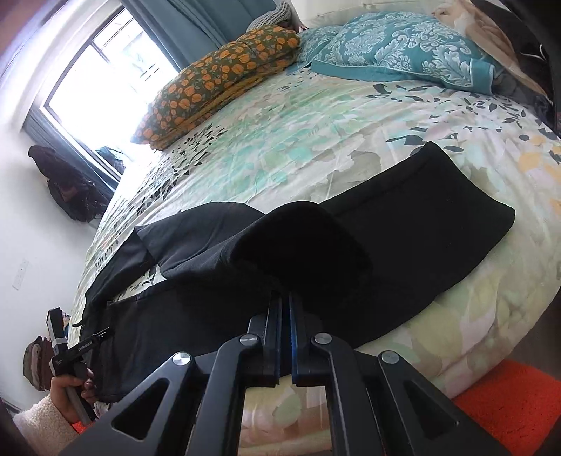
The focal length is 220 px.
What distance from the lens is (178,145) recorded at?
0.840 m

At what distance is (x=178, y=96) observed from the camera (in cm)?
73.9

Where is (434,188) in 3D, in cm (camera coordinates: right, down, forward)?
(13.8, -4.8, 15.8)

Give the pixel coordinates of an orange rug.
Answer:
[501,399]

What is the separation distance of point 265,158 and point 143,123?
86.4cm

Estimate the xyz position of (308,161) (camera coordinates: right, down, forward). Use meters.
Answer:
(0.035, -0.113, 0.292)

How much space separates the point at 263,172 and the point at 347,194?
7.01 inches

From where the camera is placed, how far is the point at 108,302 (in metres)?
0.338

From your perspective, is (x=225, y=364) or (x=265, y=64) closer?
(x=225, y=364)

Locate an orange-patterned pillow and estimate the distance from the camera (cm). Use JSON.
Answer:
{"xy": [217, 78], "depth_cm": 72.8}

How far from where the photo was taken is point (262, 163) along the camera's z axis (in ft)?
1.182

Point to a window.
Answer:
[104, 70]

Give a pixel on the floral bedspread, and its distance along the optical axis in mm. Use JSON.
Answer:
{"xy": [316, 115], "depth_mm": 375}

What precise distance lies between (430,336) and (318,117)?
1.306ft

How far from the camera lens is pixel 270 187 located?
11.85 inches

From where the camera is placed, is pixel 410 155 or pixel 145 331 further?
pixel 145 331

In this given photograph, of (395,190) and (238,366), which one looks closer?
(238,366)

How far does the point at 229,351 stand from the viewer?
68mm

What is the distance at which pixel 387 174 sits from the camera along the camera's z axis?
0.193 meters

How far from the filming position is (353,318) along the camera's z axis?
0.146 metres

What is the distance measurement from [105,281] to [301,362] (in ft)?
2.050
